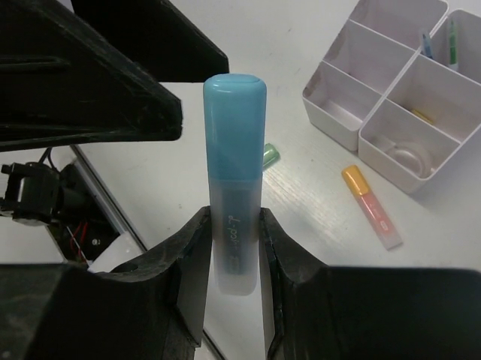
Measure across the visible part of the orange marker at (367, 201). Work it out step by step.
True span: about 11.4 cm
Edges: (348, 168), (394, 246)
Span in the image = sqrt((394 - 348)^2 + (246 - 168)^2) = 91 px
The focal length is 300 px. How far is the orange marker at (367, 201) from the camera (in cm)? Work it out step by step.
Distance from the camera = focal length * true span / span in the image = 300 * 11.4 / 91 = 37.6 cm
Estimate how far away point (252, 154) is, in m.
0.12
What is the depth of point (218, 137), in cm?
11.2
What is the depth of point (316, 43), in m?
0.49
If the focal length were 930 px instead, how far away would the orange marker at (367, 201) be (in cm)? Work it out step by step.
Distance from the camera = focal length * true span / span in the image = 930 * 11.4 / 91 = 116.5 cm
